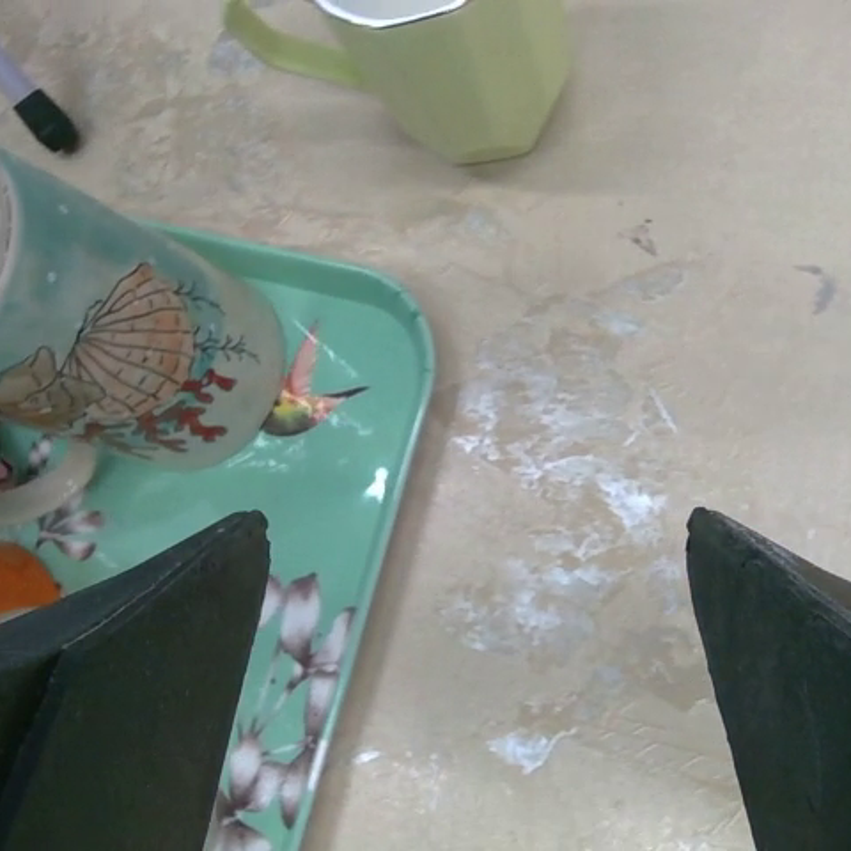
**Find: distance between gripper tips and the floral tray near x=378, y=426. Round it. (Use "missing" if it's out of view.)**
18 cm

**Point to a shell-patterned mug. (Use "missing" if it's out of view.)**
x=94, y=364

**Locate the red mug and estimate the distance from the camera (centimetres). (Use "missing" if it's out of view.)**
missing

